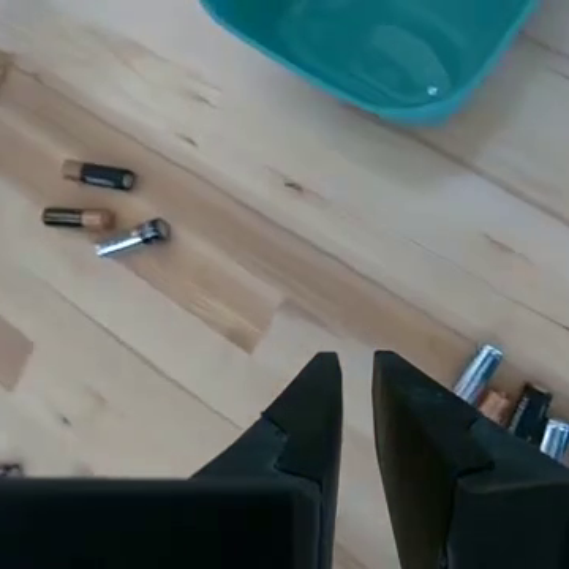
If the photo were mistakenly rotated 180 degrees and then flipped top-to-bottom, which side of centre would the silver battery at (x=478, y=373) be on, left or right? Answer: Left.
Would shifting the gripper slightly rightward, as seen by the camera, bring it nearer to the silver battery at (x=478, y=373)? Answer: Yes.
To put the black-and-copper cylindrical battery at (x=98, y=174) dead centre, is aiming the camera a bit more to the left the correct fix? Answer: Yes.
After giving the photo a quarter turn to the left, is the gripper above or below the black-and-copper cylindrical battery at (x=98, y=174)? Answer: Above.
